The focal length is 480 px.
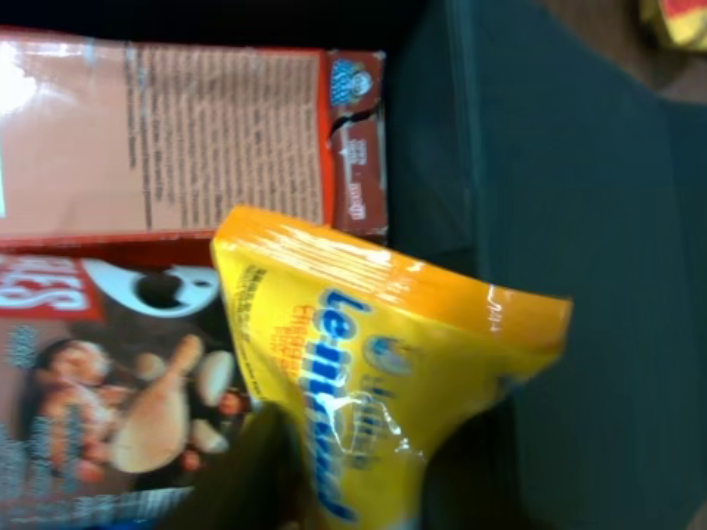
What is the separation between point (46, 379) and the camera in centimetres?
10.4

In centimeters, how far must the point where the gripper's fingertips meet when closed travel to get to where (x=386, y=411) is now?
3.0

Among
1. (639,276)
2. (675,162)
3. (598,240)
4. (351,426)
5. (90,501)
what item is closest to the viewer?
(351,426)

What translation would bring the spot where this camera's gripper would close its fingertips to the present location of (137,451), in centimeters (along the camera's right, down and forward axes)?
(-4.6, 0.8, 1.3)

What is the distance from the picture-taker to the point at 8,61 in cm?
11.7

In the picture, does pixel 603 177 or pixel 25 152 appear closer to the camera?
pixel 25 152

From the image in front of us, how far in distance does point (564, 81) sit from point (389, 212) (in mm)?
80

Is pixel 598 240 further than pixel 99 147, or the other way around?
pixel 598 240

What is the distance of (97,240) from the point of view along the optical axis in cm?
12.4

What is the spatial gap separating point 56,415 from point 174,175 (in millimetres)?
66

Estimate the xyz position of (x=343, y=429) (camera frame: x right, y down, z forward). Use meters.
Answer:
(-0.002, 0.024, 0.071)

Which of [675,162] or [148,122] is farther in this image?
[675,162]

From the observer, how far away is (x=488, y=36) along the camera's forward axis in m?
0.133

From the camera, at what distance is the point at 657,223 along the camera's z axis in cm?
23.4

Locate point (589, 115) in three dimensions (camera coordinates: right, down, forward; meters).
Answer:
(0.090, -0.057, 0.184)

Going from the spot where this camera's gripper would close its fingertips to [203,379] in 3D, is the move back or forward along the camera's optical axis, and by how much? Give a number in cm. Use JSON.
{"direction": "forward", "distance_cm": 1.9}

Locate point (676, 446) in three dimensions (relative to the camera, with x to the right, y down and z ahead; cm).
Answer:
(15.2, 8.6, 22.9)

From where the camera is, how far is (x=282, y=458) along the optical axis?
0.072m

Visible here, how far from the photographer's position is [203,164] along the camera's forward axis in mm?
132

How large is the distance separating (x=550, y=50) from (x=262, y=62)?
9.7 centimetres

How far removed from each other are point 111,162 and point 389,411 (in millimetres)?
103

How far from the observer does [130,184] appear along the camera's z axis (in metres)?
0.127

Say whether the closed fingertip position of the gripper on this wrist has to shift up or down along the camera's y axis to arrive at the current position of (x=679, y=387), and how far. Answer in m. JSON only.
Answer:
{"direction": "down", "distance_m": 0.025}

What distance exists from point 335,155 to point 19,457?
109 mm

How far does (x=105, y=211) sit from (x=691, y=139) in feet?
0.935

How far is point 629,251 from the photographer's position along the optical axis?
205mm

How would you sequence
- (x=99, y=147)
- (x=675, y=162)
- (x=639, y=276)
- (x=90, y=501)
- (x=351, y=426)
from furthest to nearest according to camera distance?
(x=675, y=162), (x=639, y=276), (x=99, y=147), (x=90, y=501), (x=351, y=426)
